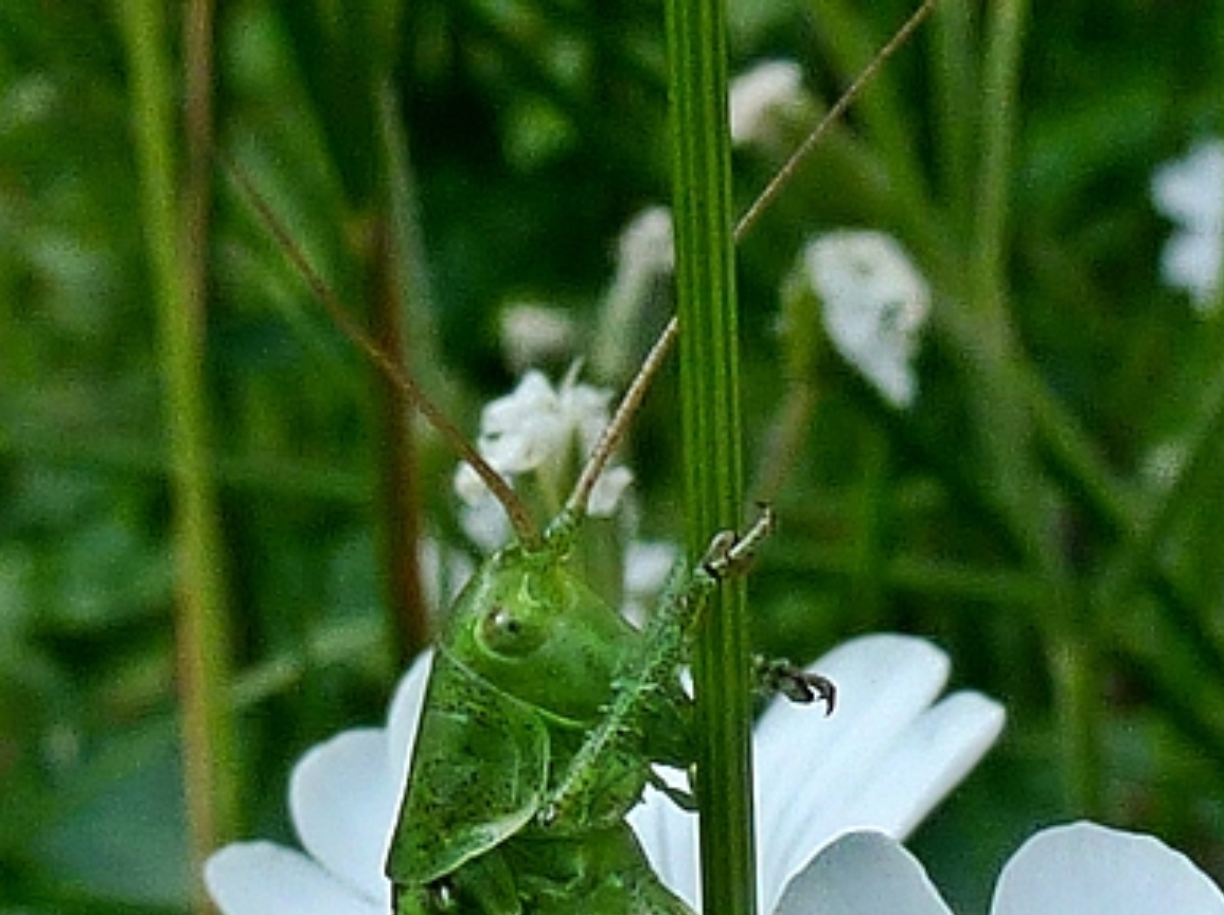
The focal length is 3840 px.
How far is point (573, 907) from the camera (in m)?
0.084
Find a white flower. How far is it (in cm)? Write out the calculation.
Pixel: (793, 808)
Edges: (214, 897), (996, 719)
Span in the image = √((996 - 214)² + (897 - 719)²) = 802 px
Real span ≈ 1.8 cm
Depth = focal length × real span / span in the image = 3840 × 1.8 / 802 = 8.6 cm
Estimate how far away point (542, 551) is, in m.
0.084
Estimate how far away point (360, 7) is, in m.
0.107
